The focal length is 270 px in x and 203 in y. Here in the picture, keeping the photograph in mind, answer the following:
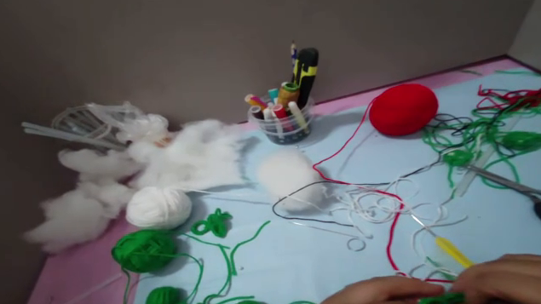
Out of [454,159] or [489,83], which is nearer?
[454,159]

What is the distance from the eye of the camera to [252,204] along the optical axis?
35.7 cm

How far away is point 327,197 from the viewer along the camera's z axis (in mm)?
307

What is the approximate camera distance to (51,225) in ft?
1.137

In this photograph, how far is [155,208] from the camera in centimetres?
31.6

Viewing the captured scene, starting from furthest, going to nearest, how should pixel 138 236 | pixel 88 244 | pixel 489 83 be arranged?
pixel 489 83 > pixel 88 244 > pixel 138 236

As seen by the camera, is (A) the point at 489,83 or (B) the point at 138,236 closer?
(B) the point at 138,236

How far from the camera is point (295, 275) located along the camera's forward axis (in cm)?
25.8

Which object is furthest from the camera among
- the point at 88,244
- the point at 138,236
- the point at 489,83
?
the point at 489,83

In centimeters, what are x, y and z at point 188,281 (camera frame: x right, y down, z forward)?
(-9.6, 19.8, 28.2)

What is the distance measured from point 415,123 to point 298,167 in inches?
6.96

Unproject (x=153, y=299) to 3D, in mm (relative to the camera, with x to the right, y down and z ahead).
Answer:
(-122, 203, 249)

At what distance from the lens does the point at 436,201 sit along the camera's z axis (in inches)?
11.08

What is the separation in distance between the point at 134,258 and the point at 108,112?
29.4 cm

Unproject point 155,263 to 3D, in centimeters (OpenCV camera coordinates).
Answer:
(-13.0, 16.6, 28.0)

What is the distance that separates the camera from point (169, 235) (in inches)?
13.52

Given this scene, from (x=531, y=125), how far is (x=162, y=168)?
1.631 feet

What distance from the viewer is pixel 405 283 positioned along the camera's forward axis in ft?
0.548

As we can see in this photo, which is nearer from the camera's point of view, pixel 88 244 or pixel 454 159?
pixel 454 159

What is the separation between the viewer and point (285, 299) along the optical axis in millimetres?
238

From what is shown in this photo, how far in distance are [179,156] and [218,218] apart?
14.6 cm

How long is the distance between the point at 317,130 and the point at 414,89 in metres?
0.152

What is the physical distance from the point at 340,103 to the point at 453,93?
0.169 m
